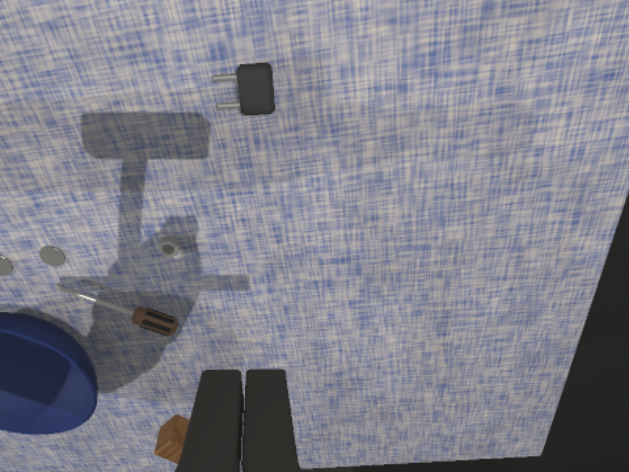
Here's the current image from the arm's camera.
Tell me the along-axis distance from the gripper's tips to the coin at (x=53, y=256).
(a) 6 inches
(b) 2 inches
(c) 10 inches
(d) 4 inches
(c)
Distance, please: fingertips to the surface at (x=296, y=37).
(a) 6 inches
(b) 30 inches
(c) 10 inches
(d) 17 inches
(c)
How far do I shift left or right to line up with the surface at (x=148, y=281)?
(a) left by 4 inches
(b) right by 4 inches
(a)
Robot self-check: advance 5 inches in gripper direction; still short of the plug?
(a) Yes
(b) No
(a)
